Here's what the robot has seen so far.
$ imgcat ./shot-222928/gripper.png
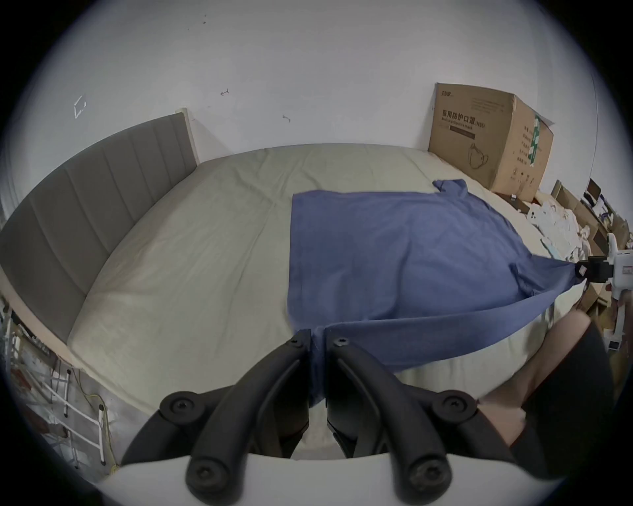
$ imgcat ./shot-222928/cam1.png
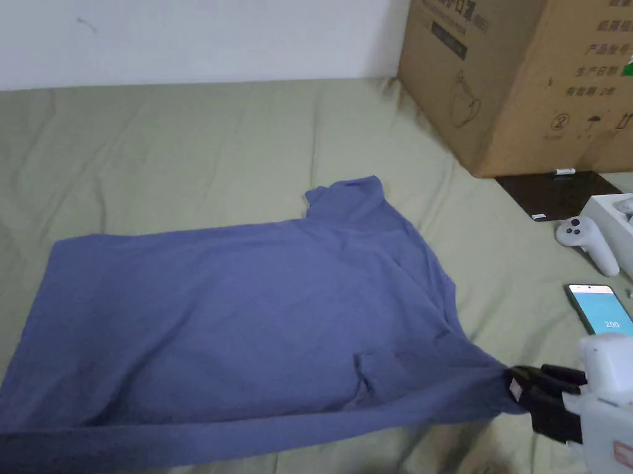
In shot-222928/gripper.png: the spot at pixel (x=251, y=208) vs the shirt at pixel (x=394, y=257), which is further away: The spot at pixel (x=251, y=208).
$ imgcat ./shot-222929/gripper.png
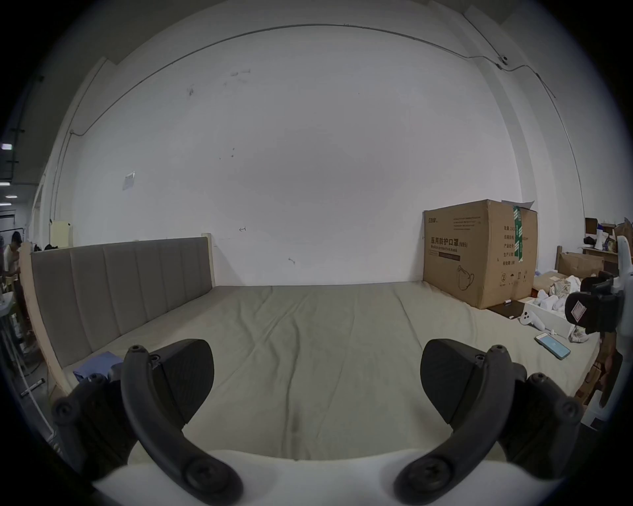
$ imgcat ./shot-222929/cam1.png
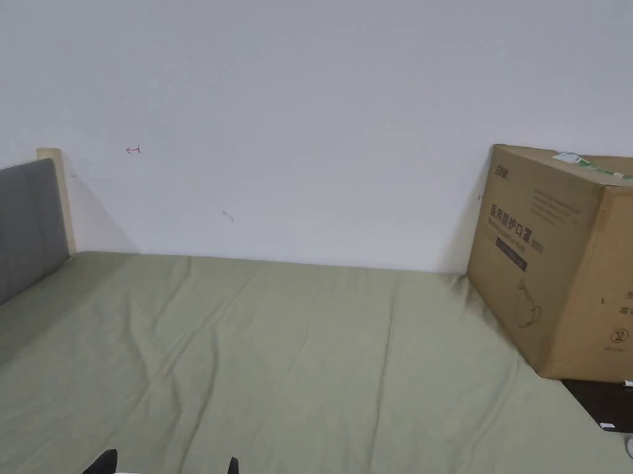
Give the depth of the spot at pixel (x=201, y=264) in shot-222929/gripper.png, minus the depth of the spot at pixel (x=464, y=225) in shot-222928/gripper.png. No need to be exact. 27 in.
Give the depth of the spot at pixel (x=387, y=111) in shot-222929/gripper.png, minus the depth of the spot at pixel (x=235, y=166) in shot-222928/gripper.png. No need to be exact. 14 in.
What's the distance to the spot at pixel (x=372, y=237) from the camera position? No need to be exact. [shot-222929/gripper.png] 47 in.
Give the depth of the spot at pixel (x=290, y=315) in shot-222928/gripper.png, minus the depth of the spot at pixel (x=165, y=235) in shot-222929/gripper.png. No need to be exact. -38 in.
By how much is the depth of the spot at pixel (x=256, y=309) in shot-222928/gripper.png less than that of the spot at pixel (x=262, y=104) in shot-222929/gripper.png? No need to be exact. 34 in.
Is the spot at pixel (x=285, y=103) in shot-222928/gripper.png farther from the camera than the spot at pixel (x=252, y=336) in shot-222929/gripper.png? Yes.
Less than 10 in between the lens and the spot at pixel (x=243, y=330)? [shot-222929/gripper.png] No.
